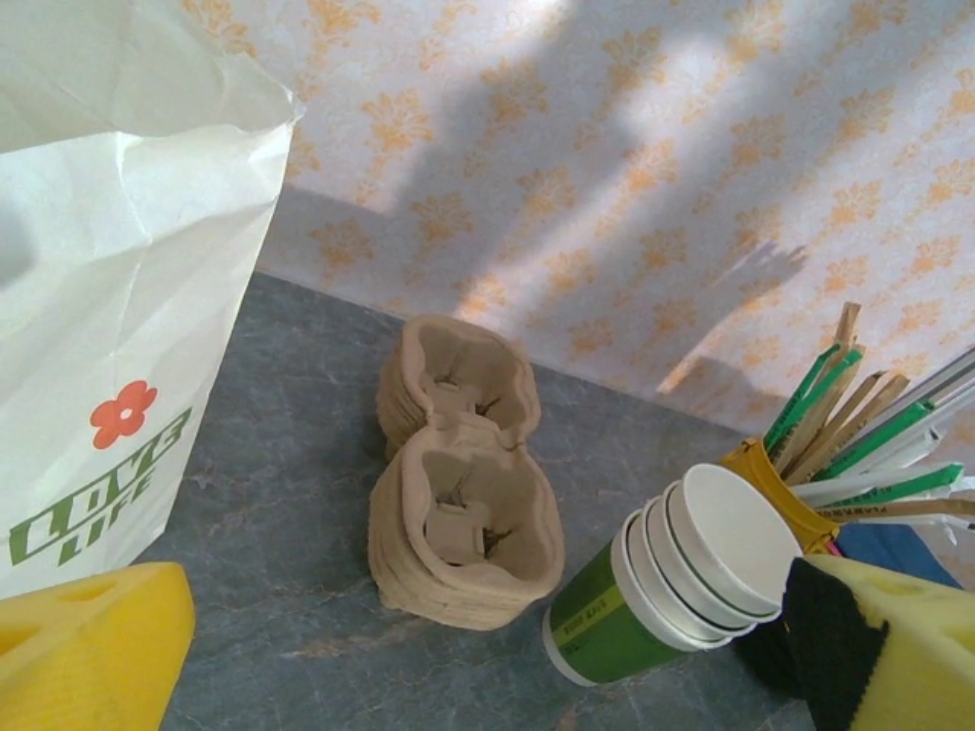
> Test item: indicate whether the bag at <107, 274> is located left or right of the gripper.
Left
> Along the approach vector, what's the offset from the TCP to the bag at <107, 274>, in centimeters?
7cm
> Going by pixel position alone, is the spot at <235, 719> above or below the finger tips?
Below
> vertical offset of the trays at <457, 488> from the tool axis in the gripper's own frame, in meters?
Down by 0.17m
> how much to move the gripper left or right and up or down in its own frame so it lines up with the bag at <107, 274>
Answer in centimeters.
Left by 9cm, then up by 3cm
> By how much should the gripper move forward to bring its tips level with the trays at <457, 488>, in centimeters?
25cm
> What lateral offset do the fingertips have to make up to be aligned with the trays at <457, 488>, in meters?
Left by 0.02m
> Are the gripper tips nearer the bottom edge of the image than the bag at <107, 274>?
Yes
